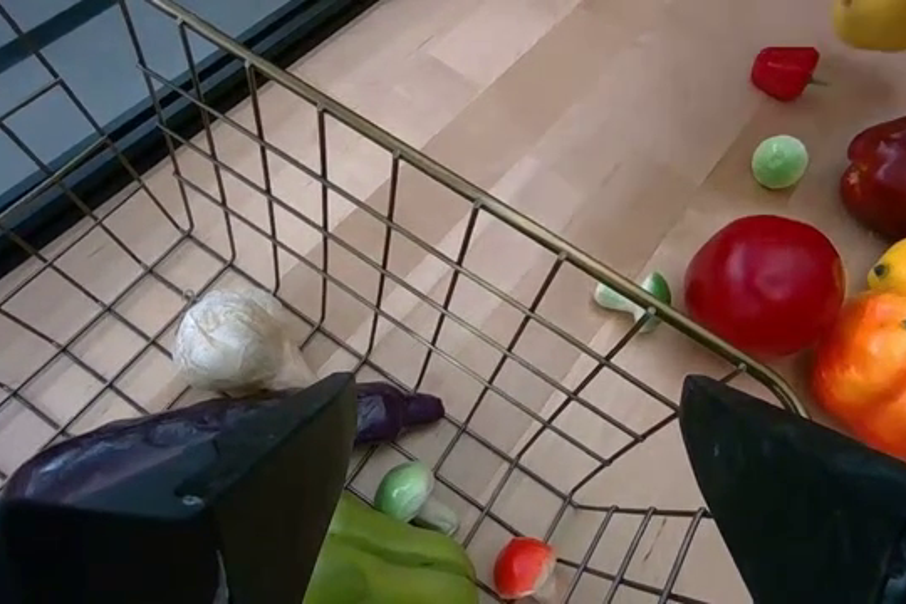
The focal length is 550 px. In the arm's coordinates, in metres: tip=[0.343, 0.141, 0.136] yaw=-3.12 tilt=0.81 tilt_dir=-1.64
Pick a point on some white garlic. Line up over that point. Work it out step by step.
White garlic: at (230, 336)
Going straight down, the gripper lands at: (461, 495)
Error right in the image ≈ -0.097 m
Error up in the image ≈ 0.054 m
Image right, in the arm's axes = (cos(yaw), sin(yaw)) = (cos(-3.12), sin(-3.12)) = (-1.000, -0.022)
Image up, in the arm's axes = (-sin(yaw), cos(yaw)) = (0.022, -1.000)
Move = error right * image right + error up * image up = -0.097 * (-1.000, -0.022) + 0.054 * (0.022, -1.000) = (0.098, -0.052) m
Goal = tip + move = (0.343, 0.141) + (0.098, -0.052) = (0.441, 0.089) m
Length of the move = sqrt(0.098^2 + (-0.052)^2) = 0.111 m
Lined up to begin with (within 0.02 m)? 0.111 >= 0.02, so no
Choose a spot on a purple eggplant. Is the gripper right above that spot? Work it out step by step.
Purple eggplant: at (163, 440)
Going straight down, the gripper lands at: (461, 495)
Error right in the image ≈ -0.115 m
Error up in the image ≈ 0.012 m
Image right, in the arm's axes = (cos(yaw), sin(yaw)) = (cos(-3.12), sin(-3.12)) = (-1.000, -0.022)
Image up, in the arm's axes = (-sin(yaw), cos(yaw)) = (0.022, -1.000)
Move = error right * image right + error up * image up = -0.115 * (-1.000, -0.022) + 0.012 * (0.022, -1.000) = (0.115, -0.009) m
Goal = tip + move = (0.343, 0.141) + (0.115, -0.009) = (0.458, 0.132) m
Length of the move = sqrt(0.115^2 + (-0.009)^2) = 0.115 m
Lined up (within 0.02 m)? 0.115 >= 0.02, so no
